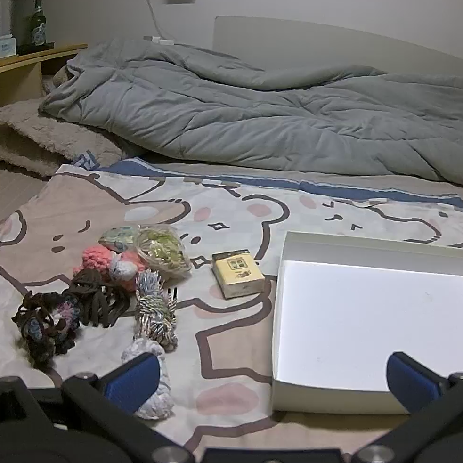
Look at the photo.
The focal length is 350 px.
Q1. Should the camera pan right to bring the white shallow box near (x=356, y=302) to the centre of the shot?
Options: yes | no
A1. yes

Q2. If you stood in front of the camera looking at it, would the white shallow box near (x=356, y=302) be on your right?
Options: no | yes
A2. no

